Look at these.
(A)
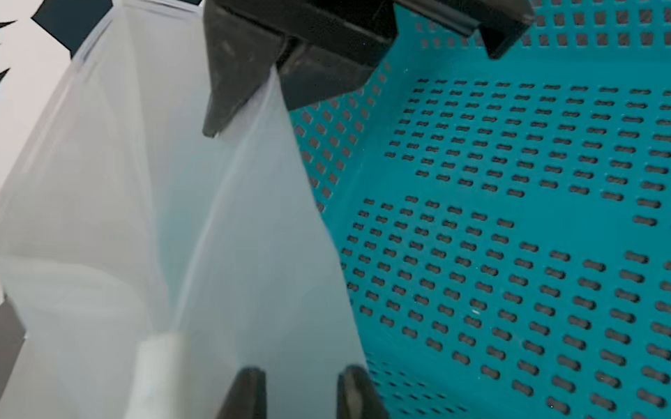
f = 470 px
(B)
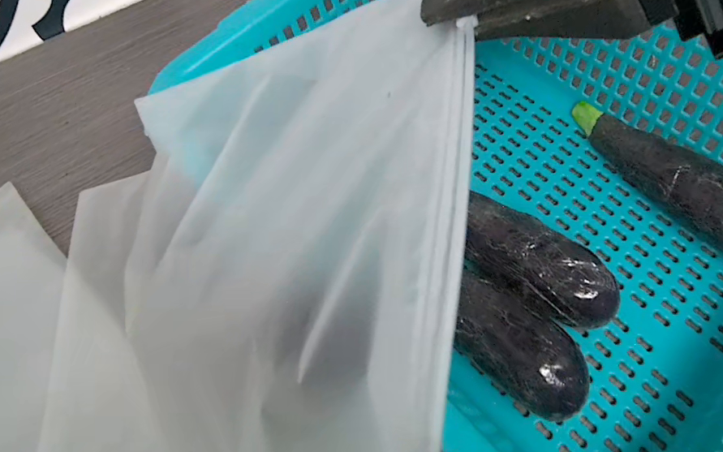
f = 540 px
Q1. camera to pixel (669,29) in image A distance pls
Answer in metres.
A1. Depth: 0.249m.

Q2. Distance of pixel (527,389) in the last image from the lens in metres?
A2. Close to 0.260m.

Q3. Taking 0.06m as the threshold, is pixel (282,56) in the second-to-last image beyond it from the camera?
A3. Yes

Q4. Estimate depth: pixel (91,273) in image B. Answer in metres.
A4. Somewhere near 0.372m.

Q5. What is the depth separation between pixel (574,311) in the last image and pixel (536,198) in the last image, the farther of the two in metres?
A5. Roughly 0.066m.

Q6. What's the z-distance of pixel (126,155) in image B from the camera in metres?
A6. Its depth is about 0.419m.

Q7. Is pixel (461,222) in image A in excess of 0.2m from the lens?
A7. Yes

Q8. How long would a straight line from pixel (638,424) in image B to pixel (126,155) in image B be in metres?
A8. Somewhere around 0.375m.

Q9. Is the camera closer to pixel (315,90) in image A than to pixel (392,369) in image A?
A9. Yes

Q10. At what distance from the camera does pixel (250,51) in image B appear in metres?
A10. Its depth is about 0.315m.

